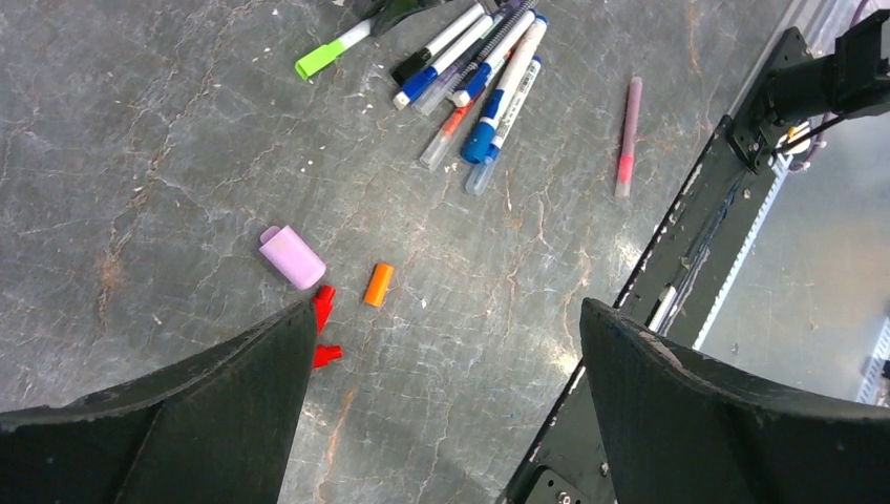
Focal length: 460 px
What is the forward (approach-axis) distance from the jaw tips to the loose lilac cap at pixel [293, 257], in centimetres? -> 10.2 centimetres
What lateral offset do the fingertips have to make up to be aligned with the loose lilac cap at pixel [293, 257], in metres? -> 0.098 metres left
